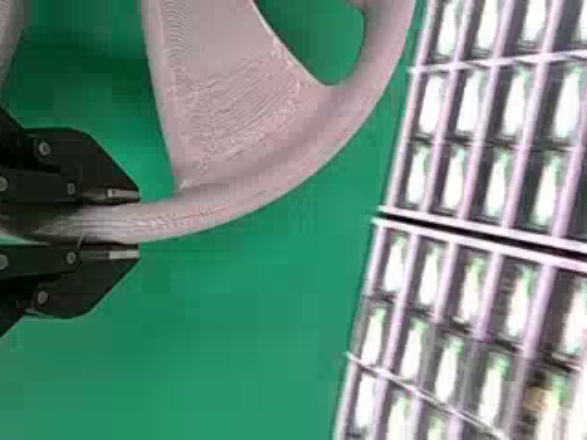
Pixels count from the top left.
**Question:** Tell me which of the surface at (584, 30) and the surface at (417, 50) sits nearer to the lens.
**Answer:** the surface at (584, 30)

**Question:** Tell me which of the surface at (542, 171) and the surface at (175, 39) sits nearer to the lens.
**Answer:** the surface at (175, 39)

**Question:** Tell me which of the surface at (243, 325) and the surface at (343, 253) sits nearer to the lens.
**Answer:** the surface at (243, 325)

